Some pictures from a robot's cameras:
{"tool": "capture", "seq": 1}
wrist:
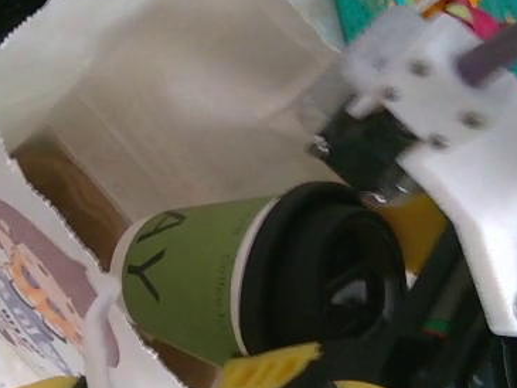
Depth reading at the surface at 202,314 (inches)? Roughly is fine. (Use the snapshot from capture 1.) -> 8
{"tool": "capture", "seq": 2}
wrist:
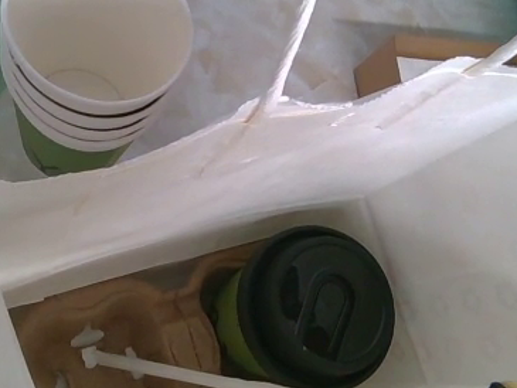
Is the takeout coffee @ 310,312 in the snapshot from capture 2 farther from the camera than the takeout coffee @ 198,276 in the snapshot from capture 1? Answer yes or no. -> yes
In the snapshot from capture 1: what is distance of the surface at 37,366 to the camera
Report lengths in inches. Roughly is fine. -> 14
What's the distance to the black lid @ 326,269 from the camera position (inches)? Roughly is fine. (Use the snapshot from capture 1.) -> 8
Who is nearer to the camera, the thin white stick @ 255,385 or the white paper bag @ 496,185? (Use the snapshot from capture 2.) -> white paper bag
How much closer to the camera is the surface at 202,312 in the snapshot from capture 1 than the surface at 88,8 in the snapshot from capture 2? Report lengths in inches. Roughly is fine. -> 4
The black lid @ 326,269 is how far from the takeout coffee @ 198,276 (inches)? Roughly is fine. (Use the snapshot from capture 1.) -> 2
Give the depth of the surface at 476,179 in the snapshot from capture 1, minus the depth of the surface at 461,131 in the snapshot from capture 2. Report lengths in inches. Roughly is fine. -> -4
